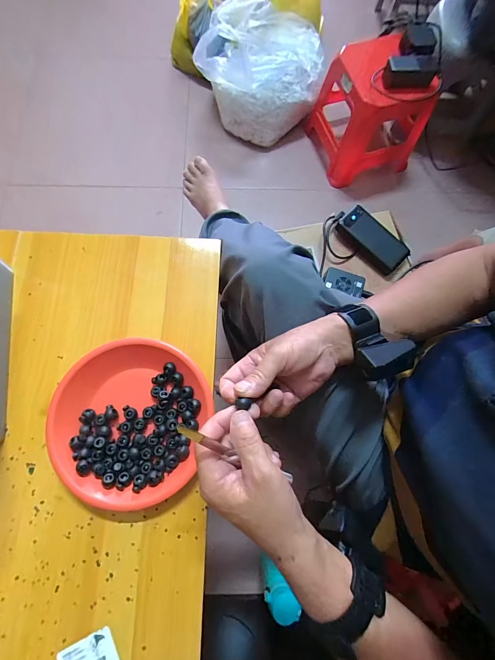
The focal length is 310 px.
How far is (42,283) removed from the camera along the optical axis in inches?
17.49

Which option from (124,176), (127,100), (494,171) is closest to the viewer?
(494,171)

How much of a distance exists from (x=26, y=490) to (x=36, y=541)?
5.8 centimetres

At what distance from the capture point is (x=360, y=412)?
15.06 inches

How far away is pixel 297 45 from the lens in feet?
3.034

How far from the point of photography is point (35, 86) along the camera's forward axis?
1175mm

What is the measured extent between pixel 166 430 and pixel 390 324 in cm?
29.7

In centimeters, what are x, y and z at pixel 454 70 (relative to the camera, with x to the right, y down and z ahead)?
(53.6, -67.2, 80.2)

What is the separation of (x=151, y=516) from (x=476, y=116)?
1346 mm

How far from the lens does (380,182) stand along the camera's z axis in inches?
40.37

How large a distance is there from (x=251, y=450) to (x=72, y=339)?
304mm

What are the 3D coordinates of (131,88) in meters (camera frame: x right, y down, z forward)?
(-0.431, -0.892, 1.145)

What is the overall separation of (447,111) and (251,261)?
1030 mm

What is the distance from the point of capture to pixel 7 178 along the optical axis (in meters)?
1.333

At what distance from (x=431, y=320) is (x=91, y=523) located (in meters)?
0.471

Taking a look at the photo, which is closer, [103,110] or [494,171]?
[494,171]

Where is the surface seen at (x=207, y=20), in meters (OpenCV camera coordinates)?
(-0.125, -0.955, 0.954)

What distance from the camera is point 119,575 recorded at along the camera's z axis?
0.359m

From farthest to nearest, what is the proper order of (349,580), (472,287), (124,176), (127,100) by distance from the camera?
(124,176) > (127,100) > (472,287) > (349,580)

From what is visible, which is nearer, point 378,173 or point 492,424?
point 492,424

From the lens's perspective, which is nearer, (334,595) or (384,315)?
(334,595)

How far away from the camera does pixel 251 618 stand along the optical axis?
66.9 centimetres

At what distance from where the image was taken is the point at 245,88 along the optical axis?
0.912 metres
